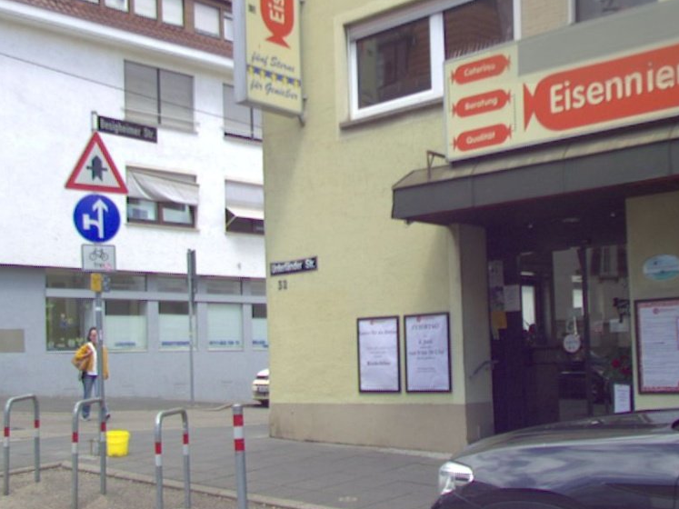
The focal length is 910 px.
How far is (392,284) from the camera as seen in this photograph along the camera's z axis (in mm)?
10623

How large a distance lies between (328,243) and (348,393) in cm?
182

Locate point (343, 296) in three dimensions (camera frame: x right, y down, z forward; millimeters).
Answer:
(51, 511, 11127)

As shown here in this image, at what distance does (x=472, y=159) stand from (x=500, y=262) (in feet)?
6.80

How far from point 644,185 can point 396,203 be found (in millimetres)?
3077

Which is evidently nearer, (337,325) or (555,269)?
(337,325)

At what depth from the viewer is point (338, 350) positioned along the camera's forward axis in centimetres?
1111

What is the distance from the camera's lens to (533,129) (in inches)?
336

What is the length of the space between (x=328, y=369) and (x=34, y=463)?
3628mm

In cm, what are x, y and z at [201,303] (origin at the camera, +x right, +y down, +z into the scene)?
(-383, 132, 2505)

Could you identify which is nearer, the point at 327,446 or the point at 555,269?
the point at 327,446

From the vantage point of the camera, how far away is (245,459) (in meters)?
10.3

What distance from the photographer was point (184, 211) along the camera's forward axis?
2519cm

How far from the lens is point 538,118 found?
855 centimetres

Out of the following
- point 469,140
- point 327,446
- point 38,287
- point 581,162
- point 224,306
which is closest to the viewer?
point 581,162

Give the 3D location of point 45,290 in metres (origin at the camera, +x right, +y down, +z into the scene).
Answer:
(-7.16, 0.86, 21.95)

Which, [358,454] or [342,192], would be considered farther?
[342,192]

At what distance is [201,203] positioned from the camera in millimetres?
25142

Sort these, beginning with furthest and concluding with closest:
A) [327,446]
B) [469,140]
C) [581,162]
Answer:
[327,446] > [469,140] > [581,162]

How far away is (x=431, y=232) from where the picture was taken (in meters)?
10.3

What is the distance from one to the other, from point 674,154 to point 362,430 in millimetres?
4956

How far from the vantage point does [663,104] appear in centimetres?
775

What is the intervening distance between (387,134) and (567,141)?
2930 millimetres
